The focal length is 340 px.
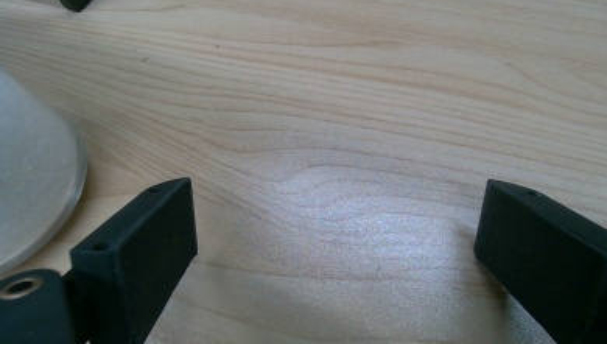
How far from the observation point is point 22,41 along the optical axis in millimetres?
121

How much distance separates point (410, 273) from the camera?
7.2 cm

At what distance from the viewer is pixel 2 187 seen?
0.06 m

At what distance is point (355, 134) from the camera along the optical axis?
0.09m

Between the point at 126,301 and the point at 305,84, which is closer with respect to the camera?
the point at 126,301

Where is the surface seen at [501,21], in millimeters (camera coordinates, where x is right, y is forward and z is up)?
(64, 107, 49)

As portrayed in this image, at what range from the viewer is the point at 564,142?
3.33 inches

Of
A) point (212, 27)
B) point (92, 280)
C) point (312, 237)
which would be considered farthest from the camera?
point (212, 27)

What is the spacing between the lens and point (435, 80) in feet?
0.32

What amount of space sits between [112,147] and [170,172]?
0.02m

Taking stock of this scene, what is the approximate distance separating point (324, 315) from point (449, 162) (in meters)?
0.05

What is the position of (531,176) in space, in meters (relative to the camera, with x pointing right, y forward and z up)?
(0.055, 0.081, -0.001)

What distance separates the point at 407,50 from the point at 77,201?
10.0cm

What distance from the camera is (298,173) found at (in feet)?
0.28

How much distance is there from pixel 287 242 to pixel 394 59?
64 millimetres

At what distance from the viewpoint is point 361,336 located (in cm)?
6.7

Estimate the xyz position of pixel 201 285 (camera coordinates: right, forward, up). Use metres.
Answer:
(-0.022, 0.074, -0.025)

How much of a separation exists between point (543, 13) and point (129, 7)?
0.474 ft

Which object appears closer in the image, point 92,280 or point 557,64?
point 92,280

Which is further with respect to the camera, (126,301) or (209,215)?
(209,215)

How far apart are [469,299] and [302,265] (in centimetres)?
3.5

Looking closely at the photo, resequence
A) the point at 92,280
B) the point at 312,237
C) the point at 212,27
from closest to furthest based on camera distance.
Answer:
the point at 92,280
the point at 312,237
the point at 212,27

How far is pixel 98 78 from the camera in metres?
0.11
